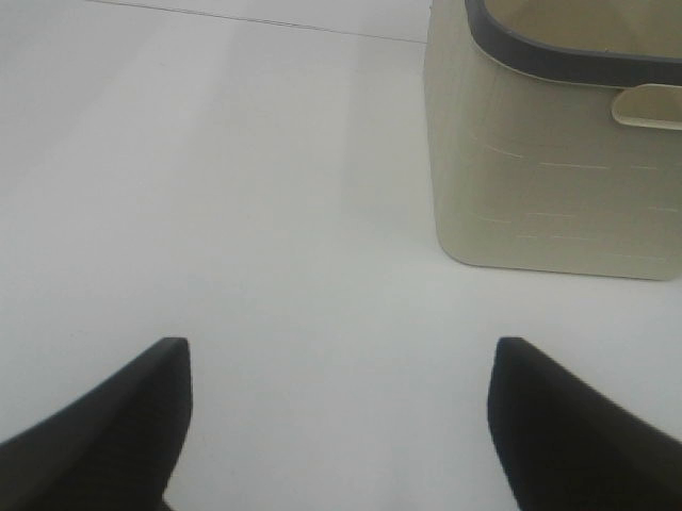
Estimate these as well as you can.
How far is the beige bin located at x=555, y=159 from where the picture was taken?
349 mm
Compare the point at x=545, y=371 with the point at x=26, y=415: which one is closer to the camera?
the point at x=545, y=371
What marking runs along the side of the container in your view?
Faint horizontal lines
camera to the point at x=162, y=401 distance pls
101 mm
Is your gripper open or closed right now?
Open
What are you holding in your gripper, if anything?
Nothing
